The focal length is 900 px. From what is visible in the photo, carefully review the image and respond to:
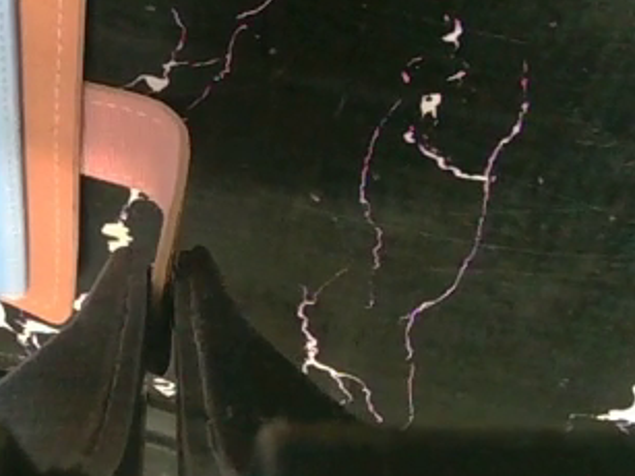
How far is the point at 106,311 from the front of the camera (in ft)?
0.358

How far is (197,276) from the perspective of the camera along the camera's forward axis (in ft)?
0.413

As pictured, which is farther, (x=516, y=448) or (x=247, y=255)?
(x=247, y=255)

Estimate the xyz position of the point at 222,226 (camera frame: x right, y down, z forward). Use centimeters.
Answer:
(-1.8, -0.2, 17.0)

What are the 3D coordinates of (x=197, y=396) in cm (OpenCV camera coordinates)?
(-1.2, 1.5, 8.8)

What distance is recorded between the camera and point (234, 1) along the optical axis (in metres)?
0.133

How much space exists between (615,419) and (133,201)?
0.105 metres

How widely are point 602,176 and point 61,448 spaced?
4.10 inches

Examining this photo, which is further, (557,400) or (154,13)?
(557,400)

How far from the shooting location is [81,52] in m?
0.141

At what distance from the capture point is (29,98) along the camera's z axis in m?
0.147

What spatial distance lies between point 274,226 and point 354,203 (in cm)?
1.7

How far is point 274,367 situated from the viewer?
0.096m

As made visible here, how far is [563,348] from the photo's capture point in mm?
180

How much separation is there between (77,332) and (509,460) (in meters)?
0.076

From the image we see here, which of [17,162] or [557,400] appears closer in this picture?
[17,162]

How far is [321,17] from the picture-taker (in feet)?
0.436

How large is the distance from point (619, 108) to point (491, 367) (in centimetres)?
6.8

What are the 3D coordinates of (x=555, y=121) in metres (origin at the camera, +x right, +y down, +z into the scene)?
(0.035, -0.018, 0.141)

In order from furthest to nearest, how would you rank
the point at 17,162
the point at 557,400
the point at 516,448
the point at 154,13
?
the point at 557,400 → the point at 17,162 → the point at 154,13 → the point at 516,448

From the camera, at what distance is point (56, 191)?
163mm

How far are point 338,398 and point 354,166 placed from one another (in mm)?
70

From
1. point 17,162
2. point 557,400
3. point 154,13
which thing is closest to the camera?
point 154,13
